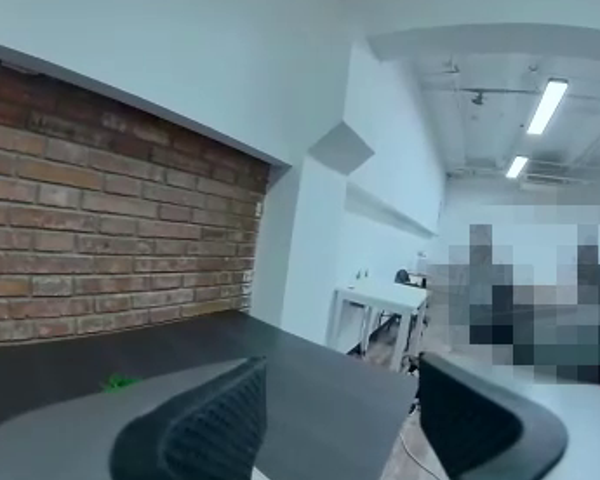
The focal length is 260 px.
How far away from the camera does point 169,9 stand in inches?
21.87

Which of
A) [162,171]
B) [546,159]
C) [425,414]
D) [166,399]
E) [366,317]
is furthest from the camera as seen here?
[546,159]

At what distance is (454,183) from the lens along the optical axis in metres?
4.60

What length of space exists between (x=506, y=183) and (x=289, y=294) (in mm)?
5074

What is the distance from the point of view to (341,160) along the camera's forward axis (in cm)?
125.0

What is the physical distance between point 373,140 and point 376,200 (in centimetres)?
90.4

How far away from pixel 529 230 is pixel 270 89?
16.830ft

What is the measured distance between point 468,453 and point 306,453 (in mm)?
481

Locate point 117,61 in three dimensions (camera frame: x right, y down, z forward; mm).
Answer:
(-457, -420, 507)

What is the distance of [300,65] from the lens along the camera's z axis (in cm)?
102.3

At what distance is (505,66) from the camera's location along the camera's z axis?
1.86m

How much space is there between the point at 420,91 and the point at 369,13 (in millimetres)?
2129

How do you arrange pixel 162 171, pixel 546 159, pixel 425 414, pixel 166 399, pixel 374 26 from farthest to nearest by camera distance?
1. pixel 546 159
2. pixel 374 26
3. pixel 162 171
4. pixel 425 414
5. pixel 166 399

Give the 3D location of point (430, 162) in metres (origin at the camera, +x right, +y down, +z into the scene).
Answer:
(1.898, -1.142, 3.457)

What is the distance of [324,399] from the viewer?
1.960ft

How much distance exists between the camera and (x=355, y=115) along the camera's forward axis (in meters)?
1.06

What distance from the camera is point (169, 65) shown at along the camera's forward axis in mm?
614

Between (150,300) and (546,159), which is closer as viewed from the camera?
(150,300)

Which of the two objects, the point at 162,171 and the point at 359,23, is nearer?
the point at 162,171

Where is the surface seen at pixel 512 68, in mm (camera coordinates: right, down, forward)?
(2119, -1767, 1851)

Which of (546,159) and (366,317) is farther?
(546,159)

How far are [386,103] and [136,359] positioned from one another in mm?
2228

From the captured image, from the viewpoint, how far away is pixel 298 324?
4.011ft
